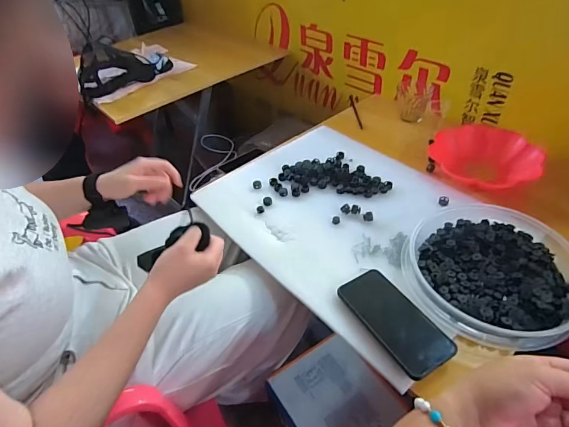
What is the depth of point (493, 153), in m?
0.733
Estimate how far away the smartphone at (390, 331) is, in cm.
51.2
